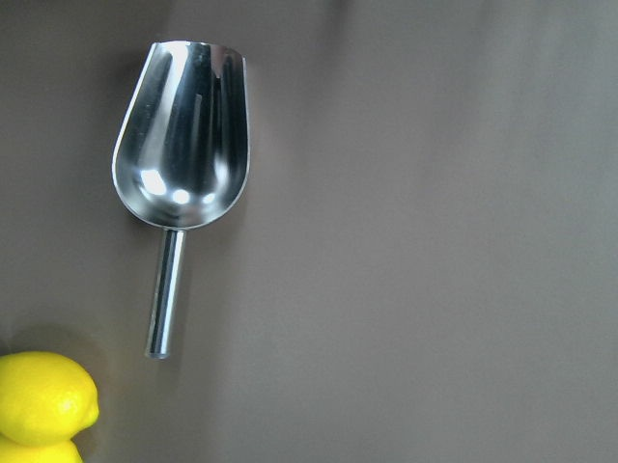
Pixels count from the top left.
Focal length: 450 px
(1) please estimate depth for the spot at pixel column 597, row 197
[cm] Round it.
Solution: 36 cm.
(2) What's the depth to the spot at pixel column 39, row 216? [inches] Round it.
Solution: 14 in.
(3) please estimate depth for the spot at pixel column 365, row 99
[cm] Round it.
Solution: 35 cm.
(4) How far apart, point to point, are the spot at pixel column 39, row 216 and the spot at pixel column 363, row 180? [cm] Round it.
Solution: 27 cm.
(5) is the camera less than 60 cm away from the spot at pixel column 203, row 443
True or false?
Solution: True.
